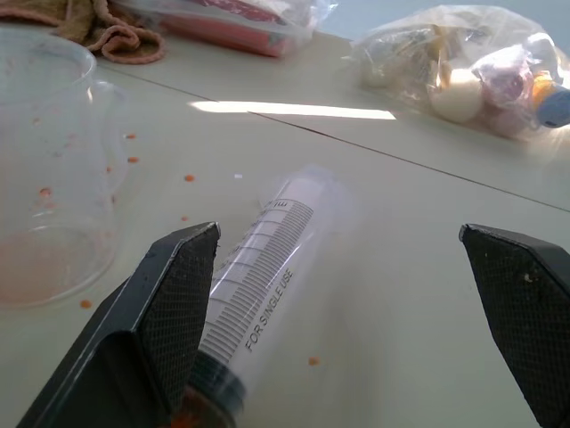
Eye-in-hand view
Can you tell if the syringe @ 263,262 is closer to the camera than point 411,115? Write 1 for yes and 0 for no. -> 1
